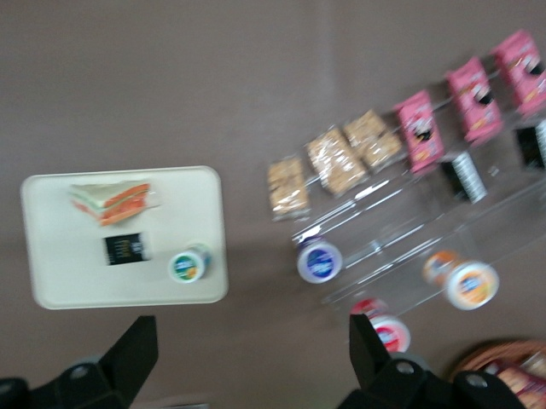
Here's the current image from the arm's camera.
**Determine the 3D coordinates of the black packet in the camera frame, defined as x right, y down, z forward, and express them in m.**
(-0.283, 0.081, 0.613)

**Taking the camera as the origin, where is the green gum? Express it as x, y, z in m along x right, y down, z forward.**
(-0.147, 0.100, 0.550)

